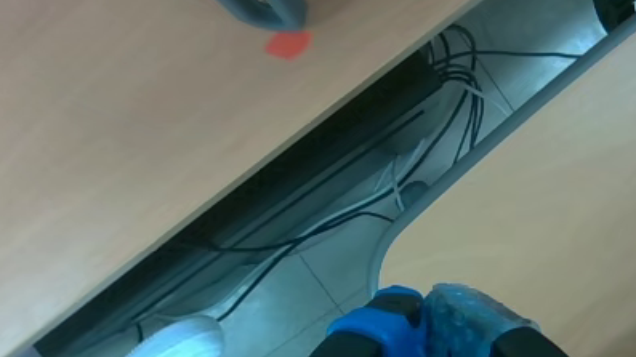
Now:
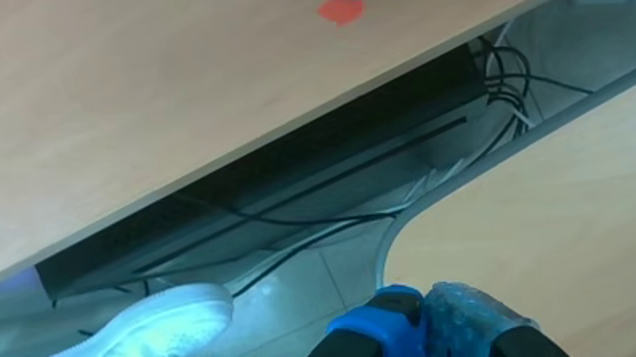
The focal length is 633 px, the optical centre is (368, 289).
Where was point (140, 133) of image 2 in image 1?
[111, 200]
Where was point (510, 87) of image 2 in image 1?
[458, 66]
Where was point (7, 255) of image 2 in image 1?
[3, 343]
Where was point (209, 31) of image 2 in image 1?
[159, 87]
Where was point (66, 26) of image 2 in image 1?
[15, 107]
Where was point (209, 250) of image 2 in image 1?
[194, 283]
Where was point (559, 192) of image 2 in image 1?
[533, 187]
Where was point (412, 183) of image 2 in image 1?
[379, 173]
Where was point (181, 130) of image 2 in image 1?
[151, 190]
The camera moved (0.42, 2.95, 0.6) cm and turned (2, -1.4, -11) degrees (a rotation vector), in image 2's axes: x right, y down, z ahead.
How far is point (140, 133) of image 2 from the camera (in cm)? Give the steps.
In image 1: (111, 200)
Lens distortion: small
With the camera's turn undone = (111, 200) rotated by (-2, 1.4, 11) degrees = (149, 178)
Disparity in y = 178 - 133 = 45 px
Pixels from centre = 178 - 289 = -111 px
Depth = (focal length · move down - pixels from centre · move ahead) / disparity = (633 · 2.95 - (-111) · 0.6) / 45 = (1867.35 - (-66.6)) / 45 = 1933.95 / 45 = 43.0 cm
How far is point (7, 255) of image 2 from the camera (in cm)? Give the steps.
In image 1: (3, 343)
Lens distortion: small
With the camera's turn undone = (3, 343) rotated by (-2, 1.4, 11) degrees = (17, 296)
Disparity in y = 296 - 255 = 41 px
Pixels from centre = 296 - 289 = 7 px
Depth = (focal length · move down - pixels from centre · move ahead) / disparity = (633 · 2.95 - 7 · 0.6) / 41 = (1867.35 - 4.2) / 41 = 1863.15 / 41 = 45.4 cm
